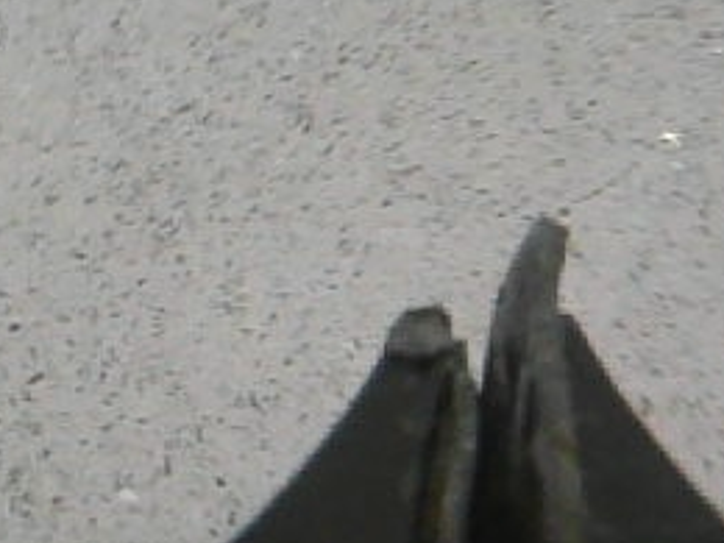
- In terms of depth, which comes first from the camera: pixel (608, 530) or pixel (265, 140)?
- Pixel (608, 530).
- Which has the larger depth value, pixel (516, 352) or pixel (34, 176)?
- Pixel (34, 176).
- Determine whether pixel (146, 48) is positioned farther from the camera than pixel (605, 410). Return a boolean.
- True
